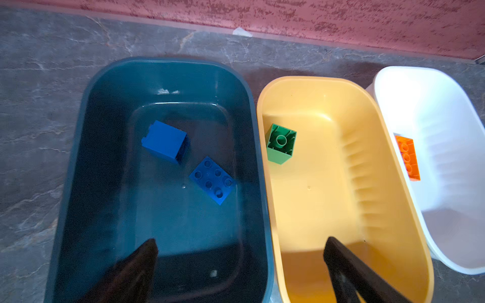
Prompt: Suppose the image is mirrored so that its left and right trade places. Is the yellow container at pixel (337, 191) then on the right or left side?
a. right b. left
Response: b

Prompt: If you cut the photo in half but wanted to keep the part of the white container at pixel (425, 104), which half would you throw away, right or left?
a. right b. left
Response: b

Prompt: Moving the white container at pixel (425, 104) away from the photo's centre by pulling: which side is the puller on, left or right?
a. right b. left
Response: a

Prompt: Say the yellow container at pixel (337, 191) is blown rightward. Does it drift toward the middle or the edge of the image?
a. the edge b. the middle
Response: a

Prompt: Would the centre of the photo get closer to the teal container at pixel (132, 198) if the teal container at pixel (132, 198) were nudged slightly rightward?
a. no b. yes
Response: b

